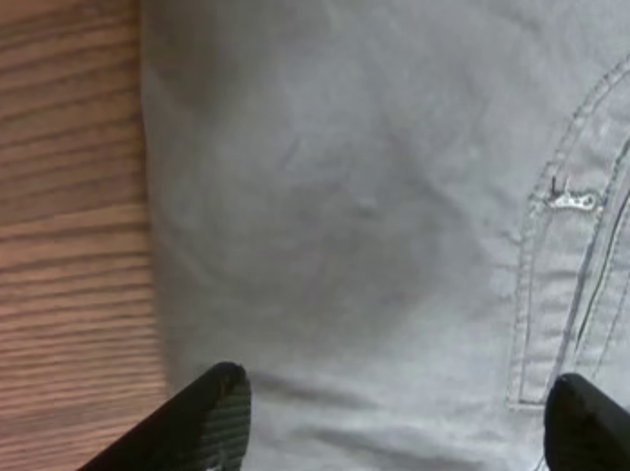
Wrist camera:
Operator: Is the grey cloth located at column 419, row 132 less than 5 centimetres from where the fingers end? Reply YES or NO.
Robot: NO
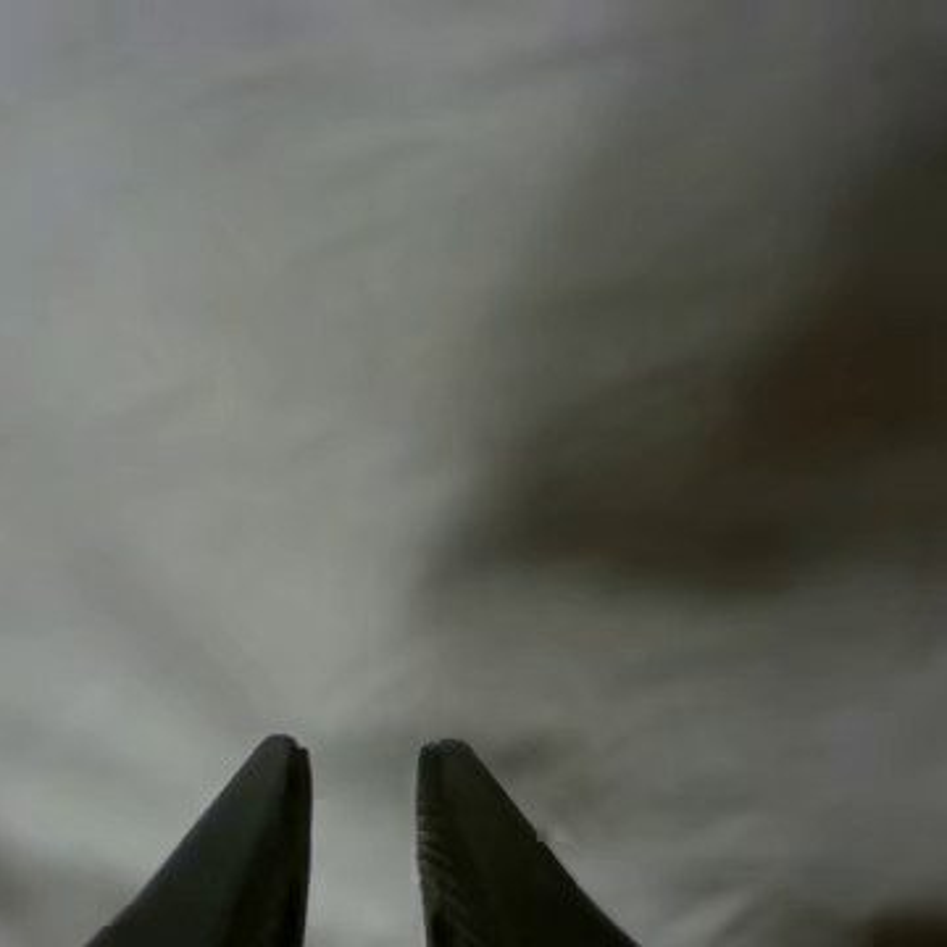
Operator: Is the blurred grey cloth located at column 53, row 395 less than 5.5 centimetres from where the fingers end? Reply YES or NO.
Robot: NO
